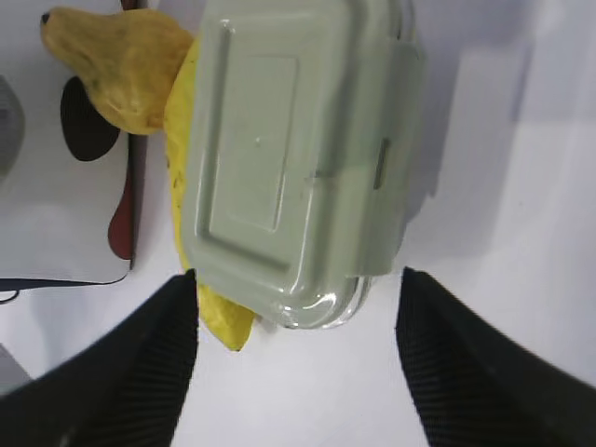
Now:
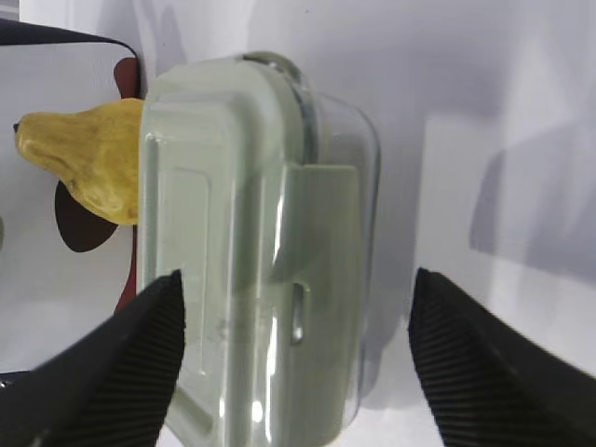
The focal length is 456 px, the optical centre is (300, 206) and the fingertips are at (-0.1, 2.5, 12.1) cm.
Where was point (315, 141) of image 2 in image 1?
[403, 23]
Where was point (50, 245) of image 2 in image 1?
[56, 149]
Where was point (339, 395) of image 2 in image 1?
[395, 239]
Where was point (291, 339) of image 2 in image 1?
[376, 183]
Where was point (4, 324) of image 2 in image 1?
[7, 228]
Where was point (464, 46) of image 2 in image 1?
out of view
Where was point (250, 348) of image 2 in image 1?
[335, 195]
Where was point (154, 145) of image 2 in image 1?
[225, 33]
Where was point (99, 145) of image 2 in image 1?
[126, 47]
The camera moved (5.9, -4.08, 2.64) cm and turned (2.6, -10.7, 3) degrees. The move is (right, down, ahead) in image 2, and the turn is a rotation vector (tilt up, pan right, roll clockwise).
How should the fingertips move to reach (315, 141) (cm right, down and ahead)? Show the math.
In image 1: (403, 23)
Lens distortion: small
Corrected for the turn = (403, 23) rotated by (-2.6, 10.7, -3) degrees = (485, 29)
Disparity in x = 485 - 315 = 170 px
Pixels from centre = 485 - 300 = 185 px
Depth = (focal length * move right - pixels from centre * move ahead) / disparity = (456 * 5.9 - 185 * 2.64) / 170 = (2690.4 - 488.4) / 170 = 2202 / 170 = 13.0 cm
Right of the camera = (x - centre x) * depth / focal length = (315 - 300) * 13.0 / 456 = 0.4 cm
Down from the camera = (y - centre y) * depth / focal length = (141 - 206) * 13.0 / 456 = -1.9 cm
From the fingertips = (right, down, depth) - fingertips = (0.4, -1.9, 13.0) - (-0.1, 2.5, 12.1) = (0.5, -4.4, 0.9) cm
Is that point where the fingertips would close? no
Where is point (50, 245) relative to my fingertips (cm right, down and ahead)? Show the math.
In image 1: (56, 149)
Lens distortion: small
Corrected for the turn = (56, 149) rotated by (-2.6, 10.7, -3) degrees = (155, 183)
Disparity in x = 155 - 50 = 105 px
Pixels from centre = 155 - 300 = -145 px
Depth = (focal length * move right - pixels from centre * move ahead) / disparity = (456 * 5.9 - (-145) * 2.64) / 105 = (2690.4 - (-382.8)) / 105 = 3073.2 / 105 = 29.3 cm
Right of the camera ≈ -15.9 cm
Down from the camera ≈ 2.5 cm
From the fingertips = (right, down, depth) - fingertips = (-15.9, 2.5, 29.3) - (-0.1, 2.5, 12.1) = (-15.8, 0.0, 17.2) cm
Is that point where the fingertips would close? no
